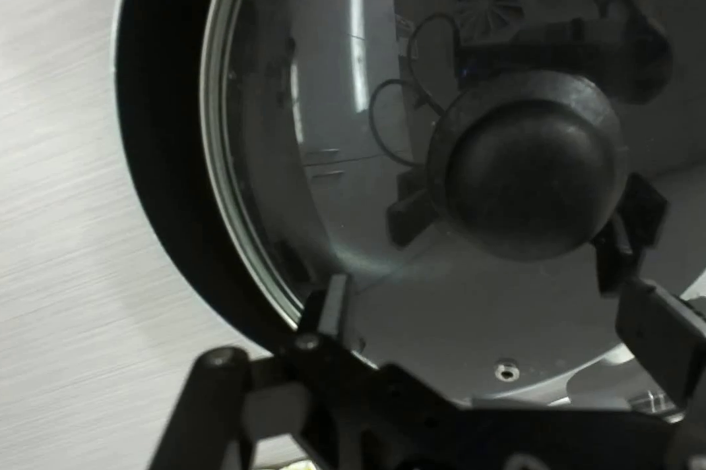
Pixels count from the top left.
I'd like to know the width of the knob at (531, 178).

Looks like 54 mm.

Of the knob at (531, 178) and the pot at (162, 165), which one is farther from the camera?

The pot, by depth.

